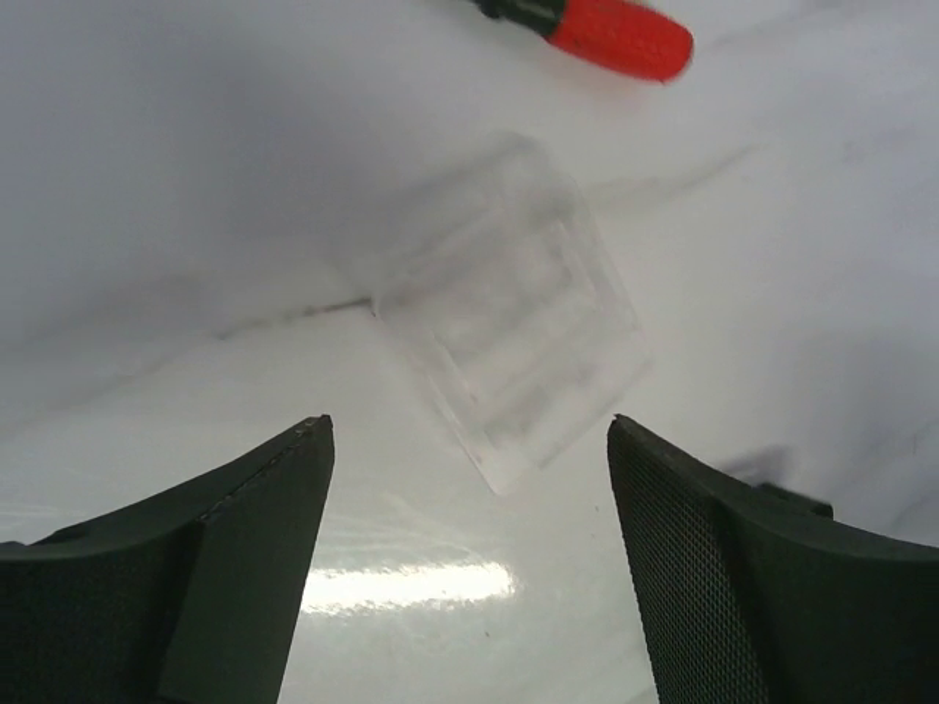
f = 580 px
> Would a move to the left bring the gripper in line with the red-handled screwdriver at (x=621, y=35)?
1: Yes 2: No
2
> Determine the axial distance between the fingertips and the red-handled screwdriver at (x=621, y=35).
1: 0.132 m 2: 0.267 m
1
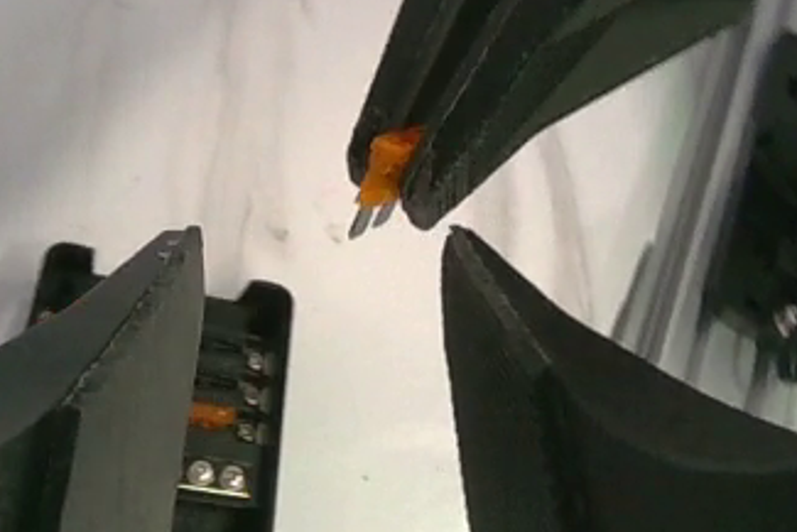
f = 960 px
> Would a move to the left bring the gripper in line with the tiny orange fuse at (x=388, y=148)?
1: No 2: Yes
1
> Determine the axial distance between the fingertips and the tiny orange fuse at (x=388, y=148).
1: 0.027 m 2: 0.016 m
2
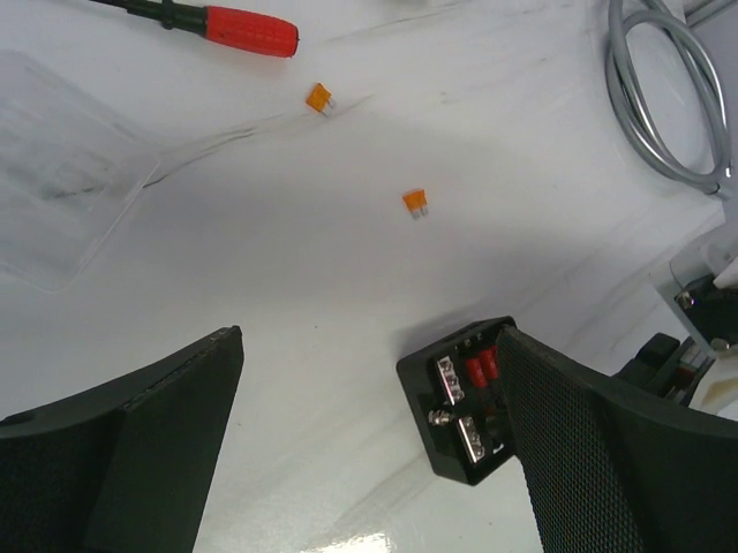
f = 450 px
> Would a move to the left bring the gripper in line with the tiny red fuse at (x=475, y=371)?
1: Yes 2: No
2
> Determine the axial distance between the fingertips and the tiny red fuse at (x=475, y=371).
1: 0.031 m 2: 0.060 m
2
